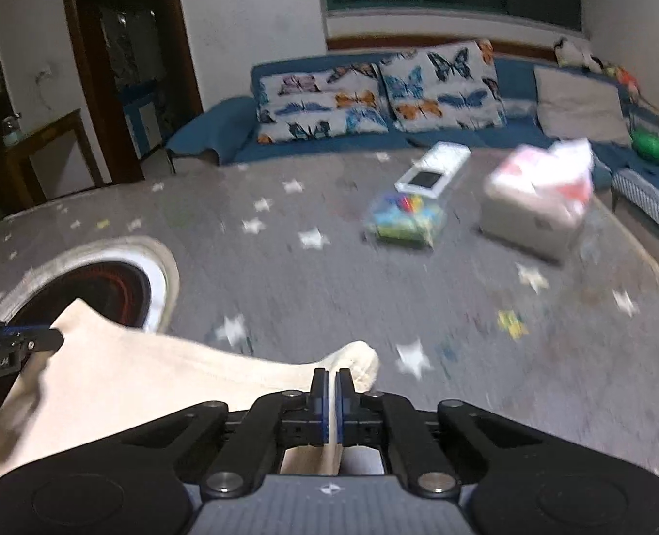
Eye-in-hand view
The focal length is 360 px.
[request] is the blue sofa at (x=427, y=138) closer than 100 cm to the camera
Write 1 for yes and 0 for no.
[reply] 0
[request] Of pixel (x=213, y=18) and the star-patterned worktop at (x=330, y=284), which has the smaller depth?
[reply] The star-patterned worktop at (x=330, y=284), it seems.
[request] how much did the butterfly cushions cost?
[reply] i can't tell their price from a photo.
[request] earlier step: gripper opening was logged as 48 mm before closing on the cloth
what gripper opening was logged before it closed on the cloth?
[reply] the logged gripper opening was 48 mm.
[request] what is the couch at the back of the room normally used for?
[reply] it's normally used for sitting or lounging on.
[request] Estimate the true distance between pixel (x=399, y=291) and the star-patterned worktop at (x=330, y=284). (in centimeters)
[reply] About 5.4 cm.
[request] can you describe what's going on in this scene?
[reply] a black gripper is holding the edge of a cream-colored cloth over a gray tabletop decorated with stars. a pack of tissues, a white device and a small clear package with colorful contents sit farther back on the table. behind it there's a blue sofa with butterfly-print cushions, and an open doorway on the left.
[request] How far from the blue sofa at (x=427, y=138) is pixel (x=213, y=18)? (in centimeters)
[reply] The distance is about 136.7 cm.
